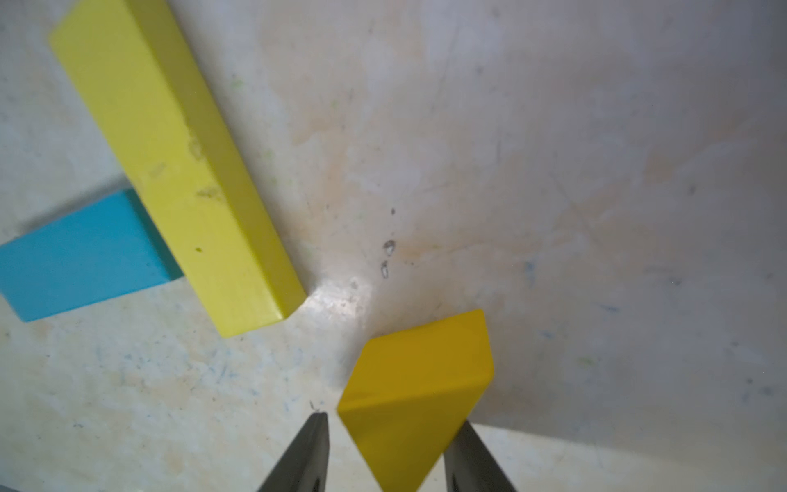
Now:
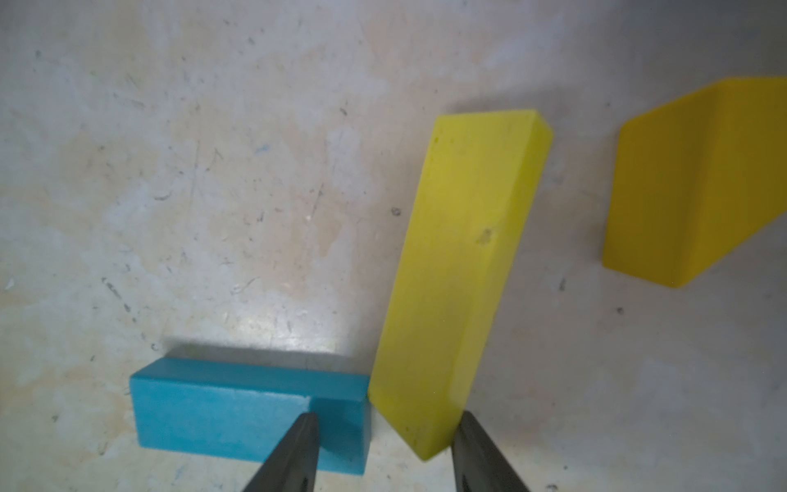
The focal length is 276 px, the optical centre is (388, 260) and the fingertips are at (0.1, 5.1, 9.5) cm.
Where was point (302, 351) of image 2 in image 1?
[100, 184]
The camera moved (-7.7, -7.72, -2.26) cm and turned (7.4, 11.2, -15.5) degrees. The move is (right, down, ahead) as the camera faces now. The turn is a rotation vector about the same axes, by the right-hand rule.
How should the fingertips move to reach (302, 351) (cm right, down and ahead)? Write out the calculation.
Match in image 1: (100, 184)
Lens distortion: small
Without the rotation = (100, 184) rotated by (-7.4, -11.2, 15.5) degrees = (15, 110)
Parallax in x = 15 − 302 = -287 px
Pixels from centre = 15 − 388 = -373 px
Depth = (focal length × move right − pixels from centre × move ahead) / parallax = (276 × (-7.7) − (-373) × (-2.26)) / (-287) = (-2125.2 − 842.98) / (-287) = -2968.18 / (-287) = 10.3 cm
Right of the camera ≈ -3.2 cm
Down from the camera ≈ 3.1 cm
Offset = (right, down, depth) − fingertips = (-3.2, 3.1, 10.3) − (0.1, 5.1, 9.5) = (-3.3, -2.0, 0.8) cm
Between the fingers? no
